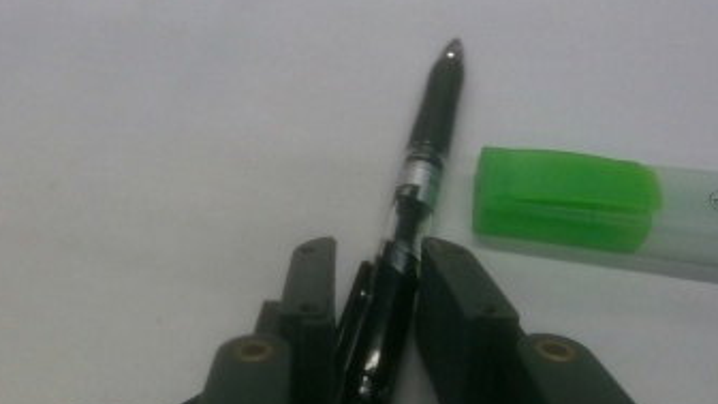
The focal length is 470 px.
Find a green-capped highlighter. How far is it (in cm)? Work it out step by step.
Location: (560, 197)
Opposite edges: (628, 254), (640, 165)
Apparent size = sqrt((640 - 628)^2 + (254 - 165)^2) = 90 px
True size: about 2.3 cm
Depth = focal length * true size / apparent size = 470 * 2.3 / 90 = 12.0 cm
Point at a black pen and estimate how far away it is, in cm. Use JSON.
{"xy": [375, 323], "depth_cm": 9.0}
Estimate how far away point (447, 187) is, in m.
0.133
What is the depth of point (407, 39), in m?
0.169
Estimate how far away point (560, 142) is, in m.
0.141
